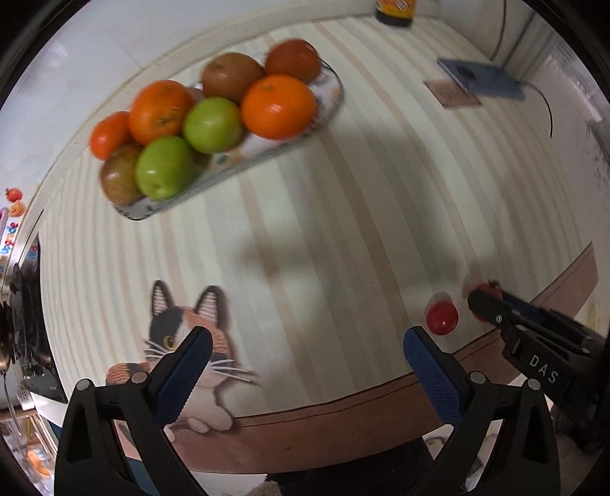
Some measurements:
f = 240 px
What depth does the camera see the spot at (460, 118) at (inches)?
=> 7.0 inches
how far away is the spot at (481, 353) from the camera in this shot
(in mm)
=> 154 millimeters
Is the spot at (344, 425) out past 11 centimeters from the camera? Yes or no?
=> yes
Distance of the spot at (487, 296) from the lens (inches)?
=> 5.4 inches
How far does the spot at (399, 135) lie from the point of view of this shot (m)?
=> 0.184 meters
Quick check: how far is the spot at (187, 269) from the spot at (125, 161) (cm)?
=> 12.6 centimeters
